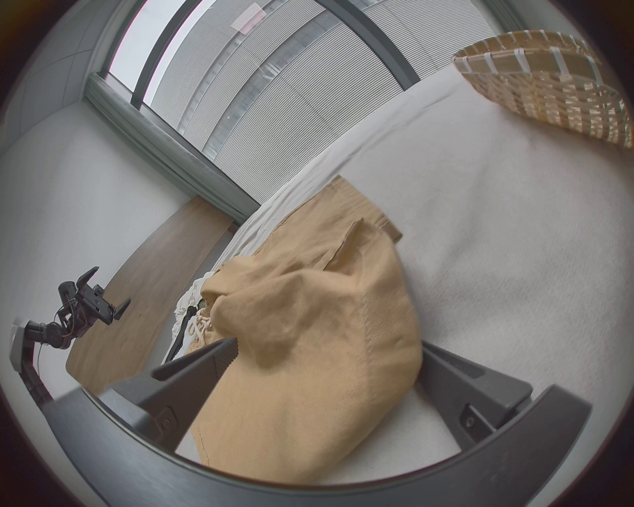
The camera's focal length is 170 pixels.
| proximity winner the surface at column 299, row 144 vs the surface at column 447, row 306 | the surface at column 447, row 306 |
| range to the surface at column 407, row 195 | 15 cm |
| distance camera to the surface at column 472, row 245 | 8 cm |
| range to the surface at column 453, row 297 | 7 cm |
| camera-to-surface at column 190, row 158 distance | 99 cm |
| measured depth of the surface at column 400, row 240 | 12 cm |
